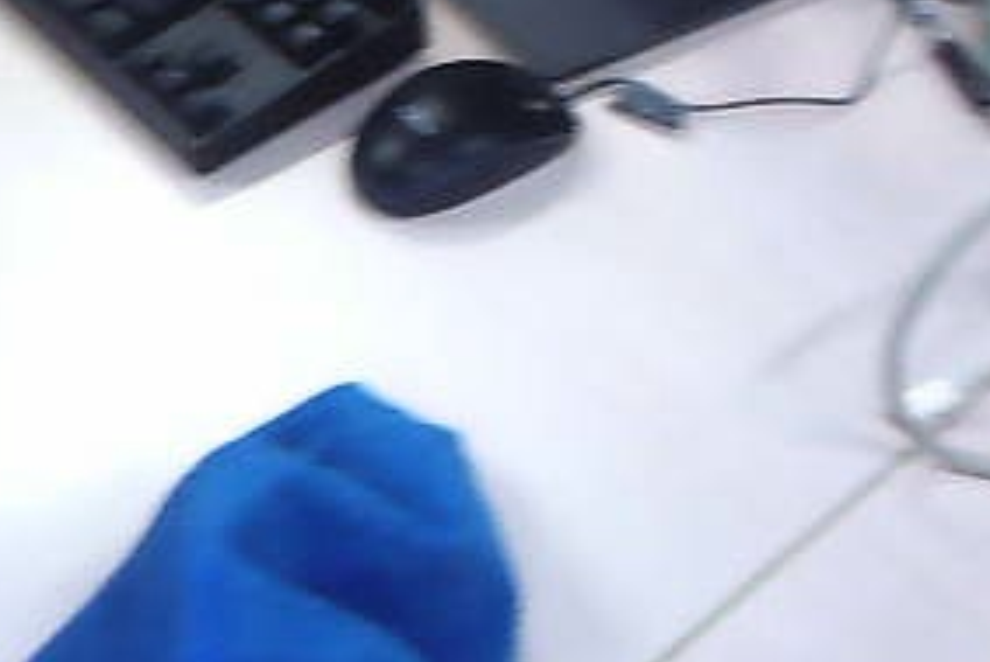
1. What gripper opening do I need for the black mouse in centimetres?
5.9
